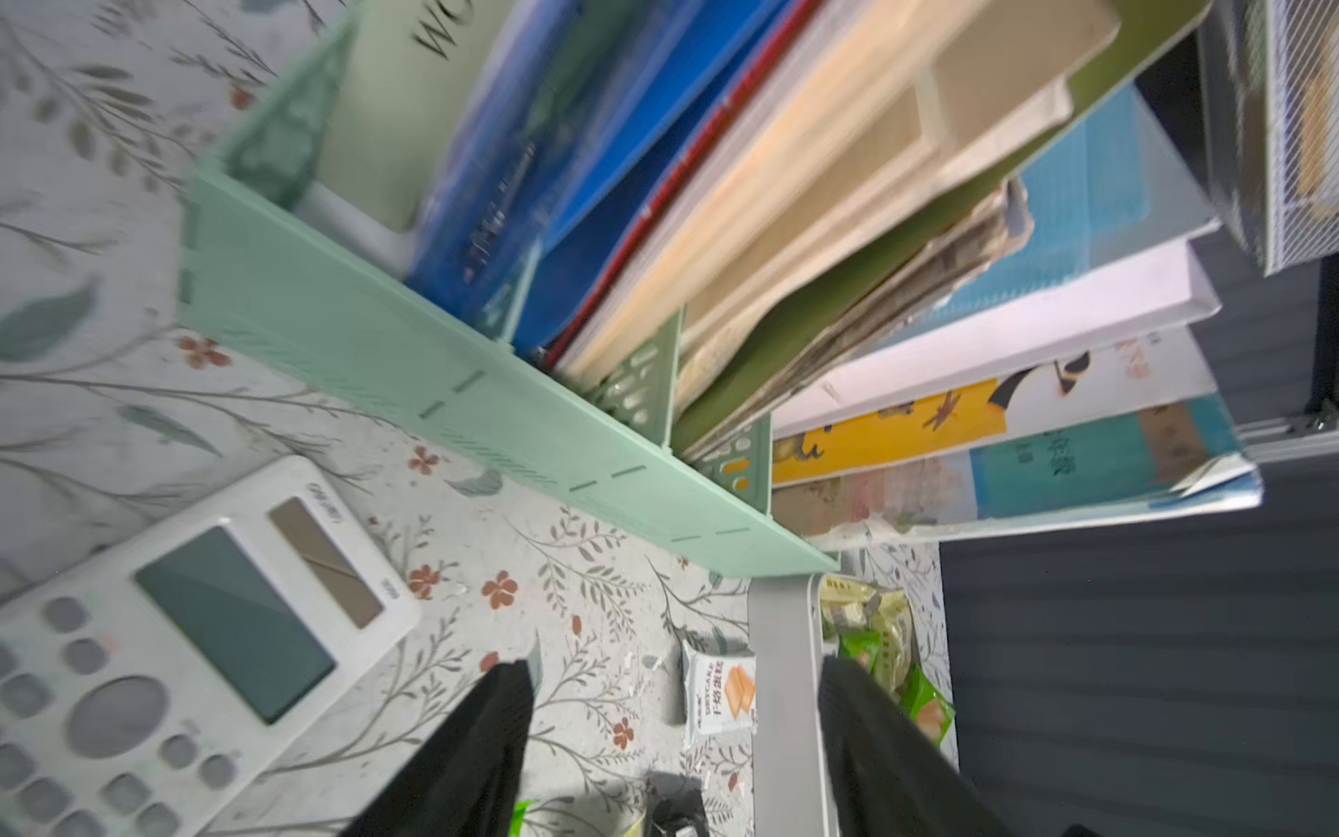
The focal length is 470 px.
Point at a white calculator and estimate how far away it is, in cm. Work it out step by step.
Pixel: (182, 651)
Opposite edges: (120, 544), (247, 786)
Size in the image = sqrt((247 - 120)^2 + (786 - 544)^2) = 273 px
Real size: about 7.8 cm
Depth = focal length * real size / size in the image = 470 * 7.8 / 273 = 13.4 cm
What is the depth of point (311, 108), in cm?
15.9
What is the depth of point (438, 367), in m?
0.17
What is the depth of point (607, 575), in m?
0.28
